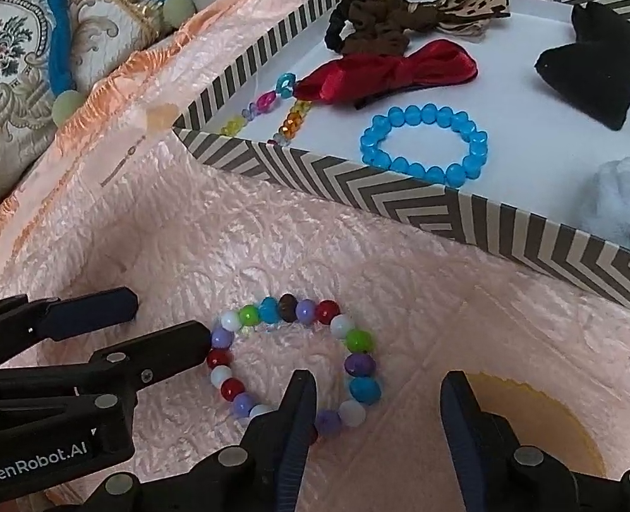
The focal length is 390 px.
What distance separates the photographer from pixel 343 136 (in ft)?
0.69

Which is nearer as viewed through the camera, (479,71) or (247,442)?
(247,442)

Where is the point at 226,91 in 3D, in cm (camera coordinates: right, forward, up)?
(-6.3, 24.5, 11.1)

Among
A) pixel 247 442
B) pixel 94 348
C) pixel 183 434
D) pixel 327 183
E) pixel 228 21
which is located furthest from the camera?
pixel 228 21

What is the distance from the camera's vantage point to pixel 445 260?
149 millimetres

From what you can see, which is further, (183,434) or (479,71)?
(479,71)

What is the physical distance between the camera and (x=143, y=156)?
24.4 cm

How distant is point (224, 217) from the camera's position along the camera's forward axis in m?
0.21

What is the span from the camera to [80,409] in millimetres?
86

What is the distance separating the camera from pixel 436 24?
0.759 ft

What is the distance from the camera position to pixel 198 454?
136mm

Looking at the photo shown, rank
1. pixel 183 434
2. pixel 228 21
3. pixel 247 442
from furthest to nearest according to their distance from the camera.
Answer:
pixel 228 21 → pixel 183 434 → pixel 247 442

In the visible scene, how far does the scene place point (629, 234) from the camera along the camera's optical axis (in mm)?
92

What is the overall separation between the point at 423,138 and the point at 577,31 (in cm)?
13.5

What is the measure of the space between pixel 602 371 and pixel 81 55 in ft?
2.48

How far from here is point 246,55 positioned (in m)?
0.25

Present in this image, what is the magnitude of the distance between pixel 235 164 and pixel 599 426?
8.25 inches

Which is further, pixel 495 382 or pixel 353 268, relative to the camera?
pixel 353 268

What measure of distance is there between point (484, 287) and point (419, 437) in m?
0.06

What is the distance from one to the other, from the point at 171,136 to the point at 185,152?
19mm

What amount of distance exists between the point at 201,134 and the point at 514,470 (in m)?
0.21

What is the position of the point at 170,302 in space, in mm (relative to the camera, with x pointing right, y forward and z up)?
(-73, 187, -22)

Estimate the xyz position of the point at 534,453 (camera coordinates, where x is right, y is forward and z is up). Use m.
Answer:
(0.046, 0.066, -0.042)
